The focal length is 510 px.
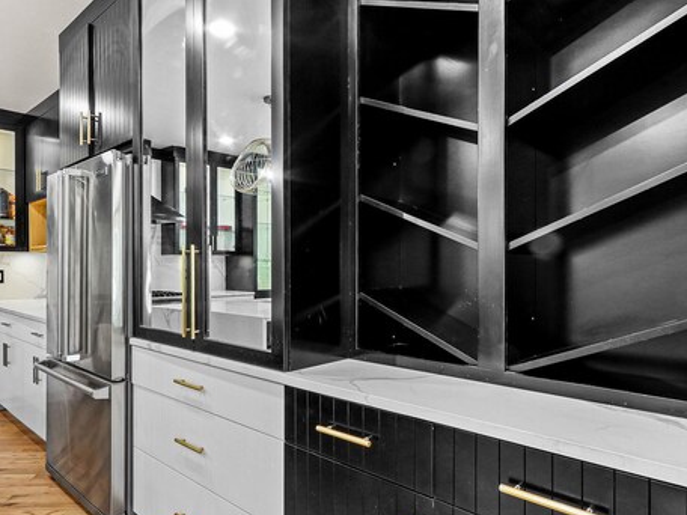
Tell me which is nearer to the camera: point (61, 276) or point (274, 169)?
point (274, 169)

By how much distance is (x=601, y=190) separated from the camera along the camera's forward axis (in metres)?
1.38

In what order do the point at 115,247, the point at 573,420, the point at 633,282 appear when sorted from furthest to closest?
the point at 115,247 → the point at 633,282 → the point at 573,420

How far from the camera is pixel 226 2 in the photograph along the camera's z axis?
1.74 m

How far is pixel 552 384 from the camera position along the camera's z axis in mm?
1298

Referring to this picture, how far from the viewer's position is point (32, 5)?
8.22ft

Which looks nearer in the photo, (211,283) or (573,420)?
(573,420)

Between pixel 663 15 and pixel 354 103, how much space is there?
0.83m

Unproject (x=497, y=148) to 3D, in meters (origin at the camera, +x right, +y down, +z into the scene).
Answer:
(0.40, -0.28, 1.38)

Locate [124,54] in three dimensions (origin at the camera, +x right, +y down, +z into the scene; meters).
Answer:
(-0.99, -0.91, 2.23)

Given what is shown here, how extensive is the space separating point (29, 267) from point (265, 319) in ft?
12.9

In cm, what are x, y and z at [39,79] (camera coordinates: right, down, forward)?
(-218, -128, 349)

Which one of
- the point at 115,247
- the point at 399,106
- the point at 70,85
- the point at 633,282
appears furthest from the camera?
the point at 70,85

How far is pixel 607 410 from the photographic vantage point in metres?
1.17

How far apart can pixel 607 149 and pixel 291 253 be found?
0.88 meters

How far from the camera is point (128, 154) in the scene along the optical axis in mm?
2186

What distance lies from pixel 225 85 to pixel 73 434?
6.15 feet

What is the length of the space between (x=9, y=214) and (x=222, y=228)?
11.2 ft

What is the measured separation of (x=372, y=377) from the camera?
144cm

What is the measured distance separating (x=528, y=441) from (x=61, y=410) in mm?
2421

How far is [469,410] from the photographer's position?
3.68 feet

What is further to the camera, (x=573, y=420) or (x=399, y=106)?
(x=399, y=106)

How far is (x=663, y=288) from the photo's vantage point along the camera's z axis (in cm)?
127
